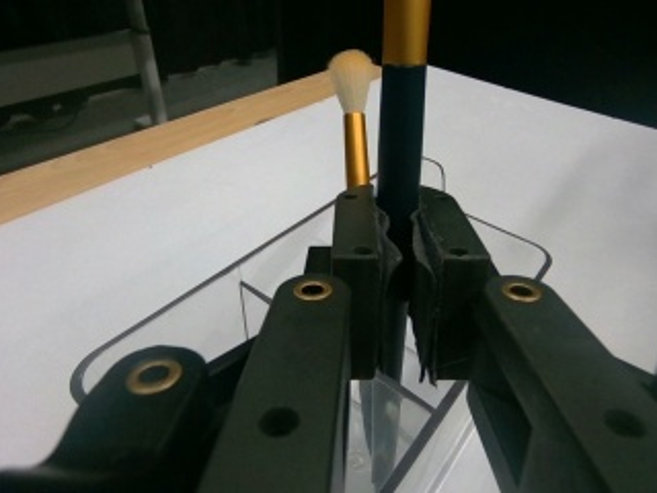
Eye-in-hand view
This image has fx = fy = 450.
Which is at less depth: the spot at (294, 323) or the spot at (3, 35)? -> spot at (294, 323)
Which is at less depth: the spot at (278, 68) or the spot at (594, 79)? -> spot at (594, 79)
Which is at less depth: the spot at (97, 128) or the spot at (384, 245)? -> spot at (384, 245)
Can you estimate how far the spot at (179, 159) is from the spot at (278, 68) (cm)? -> 123.4
please estimate depth for the spot at (179, 159)
In cm, please. -> 36.0
Calculate the distance from the spot at (97, 128) to the spot at (384, 245). In cm, please. -> 213.2
